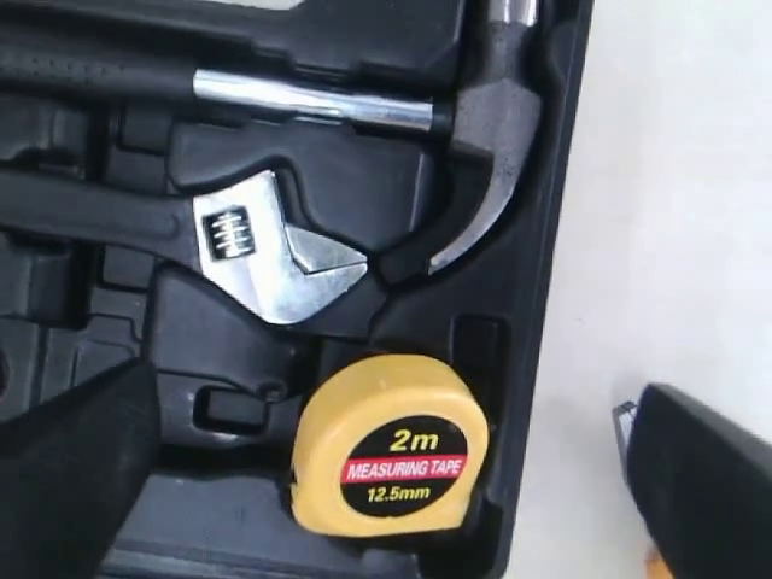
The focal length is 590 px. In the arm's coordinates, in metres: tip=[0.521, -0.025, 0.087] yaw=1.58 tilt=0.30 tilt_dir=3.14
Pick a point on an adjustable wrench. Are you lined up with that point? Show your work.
Adjustable wrench: at (261, 249)
Spot straight below the gripper: (385, 366)
Error right in the image: about -0.041 m
Error up in the image: about 0.034 m
Image right, in the arm's axes = (cos(yaw), sin(yaw)) = (cos(1.58), sin(1.58)) = (-0.009, 1.000)
Image up, in the arm's axes = (-sin(yaw), cos(yaw)) = (-1.000, -0.009)
Move = error right * image right + error up * image up = -0.041 * (-0.009, 1.000) + 0.034 * (-1.000, -0.009) = (-0.034, -0.041) m
New position = tip + move = (0.521, -0.025) + (-0.034, -0.041) = (0.487, -0.066) m
Distance to move = sqrt((-0.034)^2 + (-0.041)^2) = 0.053 m
Lined up (within 0.02 m)? 0.053 >= 0.02, so no
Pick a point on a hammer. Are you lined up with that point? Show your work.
Hammer: at (495, 134)
Spot straight below the gripper: (385, 366)
Error right in the image: about 0.035 m
Error up in the image: about 0.074 m
Image right, in the arm's axes = (cos(yaw), sin(yaw)) = (cos(1.58), sin(1.58)) = (-0.009, 1.000)
Image up, in the arm's axes = (-sin(yaw), cos(yaw)) = (-1.000, -0.009)
Move = error right * image right + error up * image up = 0.035 * (-0.009, 1.000) + 0.074 * (-1.000, -0.009) = (-0.074, 0.034) m
New position = tip + move = (0.521, -0.025) + (-0.074, 0.034) = (0.447, 0.009) m
Distance to move = sqrt((-0.074)^2 + 0.034^2) = 0.081 m
Lined up (within 0.02 m)? 0.081 >= 0.02, so no
